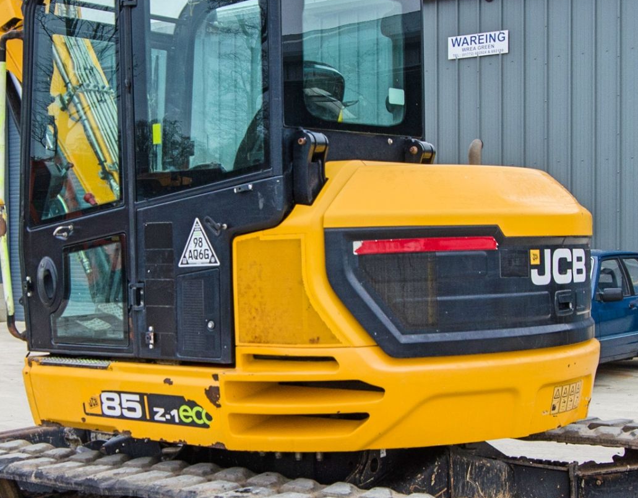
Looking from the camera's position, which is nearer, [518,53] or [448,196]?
[448,196]

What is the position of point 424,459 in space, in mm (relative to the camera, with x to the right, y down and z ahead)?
(532, 1063, 5538)

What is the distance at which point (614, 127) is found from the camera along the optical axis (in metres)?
16.8

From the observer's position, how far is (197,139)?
15.6 feet

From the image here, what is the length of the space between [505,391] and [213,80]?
71.2 inches

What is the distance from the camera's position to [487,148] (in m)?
17.8

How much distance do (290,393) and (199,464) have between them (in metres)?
0.68

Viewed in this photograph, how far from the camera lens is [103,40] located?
16.8 ft

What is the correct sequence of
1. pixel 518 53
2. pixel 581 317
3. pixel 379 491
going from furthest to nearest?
1. pixel 518 53
2. pixel 581 317
3. pixel 379 491

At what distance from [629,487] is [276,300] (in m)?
2.31

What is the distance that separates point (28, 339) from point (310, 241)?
6.59ft

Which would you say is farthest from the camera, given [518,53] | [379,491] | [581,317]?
[518,53]

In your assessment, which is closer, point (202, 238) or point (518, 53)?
point (202, 238)

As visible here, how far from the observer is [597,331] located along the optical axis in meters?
13.0

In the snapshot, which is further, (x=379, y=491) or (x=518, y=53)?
(x=518, y=53)

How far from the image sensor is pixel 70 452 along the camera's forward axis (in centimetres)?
536

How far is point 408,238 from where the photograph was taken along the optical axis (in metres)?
4.46

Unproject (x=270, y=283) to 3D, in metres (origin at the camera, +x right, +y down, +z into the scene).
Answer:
(-0.20, 0.14, 4.48)

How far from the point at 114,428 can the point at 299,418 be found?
0.98m

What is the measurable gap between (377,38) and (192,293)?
155 centimetres

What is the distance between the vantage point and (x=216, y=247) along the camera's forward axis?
4.64 meters

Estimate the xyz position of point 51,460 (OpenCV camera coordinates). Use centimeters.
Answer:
(-130, 102, 520)

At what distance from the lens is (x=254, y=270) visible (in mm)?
4521
